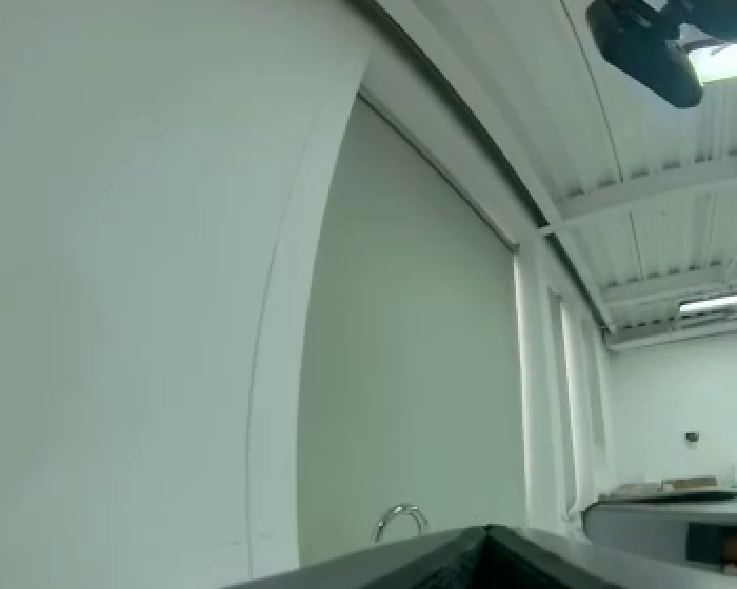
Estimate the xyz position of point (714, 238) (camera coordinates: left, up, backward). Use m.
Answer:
(-2.976, 0.747, -1.810)

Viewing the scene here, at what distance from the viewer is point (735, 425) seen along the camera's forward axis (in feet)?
6.526

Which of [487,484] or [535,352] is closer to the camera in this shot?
[487,484]

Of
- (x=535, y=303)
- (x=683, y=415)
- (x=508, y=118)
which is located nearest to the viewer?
(x=508, y=118)

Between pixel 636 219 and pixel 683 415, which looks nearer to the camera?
pixel 636 219

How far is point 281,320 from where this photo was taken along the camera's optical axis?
0.653 meters

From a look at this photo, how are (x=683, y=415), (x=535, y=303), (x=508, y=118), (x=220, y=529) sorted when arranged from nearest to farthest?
(x=220, y=529)
(x=508, y=118)
(x=535, y=303)
(x=683, y=415)

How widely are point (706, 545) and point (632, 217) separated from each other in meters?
2.812

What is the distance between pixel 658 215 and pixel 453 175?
1777 millimetres

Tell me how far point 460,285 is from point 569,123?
3.792ft

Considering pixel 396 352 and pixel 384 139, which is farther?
pixel 384 139

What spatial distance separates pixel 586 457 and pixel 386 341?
2.263 meters

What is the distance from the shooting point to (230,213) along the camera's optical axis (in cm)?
64.9

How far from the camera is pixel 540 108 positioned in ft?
4.951

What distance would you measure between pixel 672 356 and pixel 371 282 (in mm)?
4552

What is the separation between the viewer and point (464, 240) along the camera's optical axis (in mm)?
1654

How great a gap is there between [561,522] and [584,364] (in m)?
1.570

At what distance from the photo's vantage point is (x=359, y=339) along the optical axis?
1.009 metres

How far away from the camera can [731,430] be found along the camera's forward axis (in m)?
2.014

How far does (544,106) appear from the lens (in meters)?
1.490

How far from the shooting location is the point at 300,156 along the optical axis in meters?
0.808

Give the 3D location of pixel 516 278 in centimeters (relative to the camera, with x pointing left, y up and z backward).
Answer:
(-99.2, 14.2, -204.2)

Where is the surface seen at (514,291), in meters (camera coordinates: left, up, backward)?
(-0.958, 0.051, -1.994)
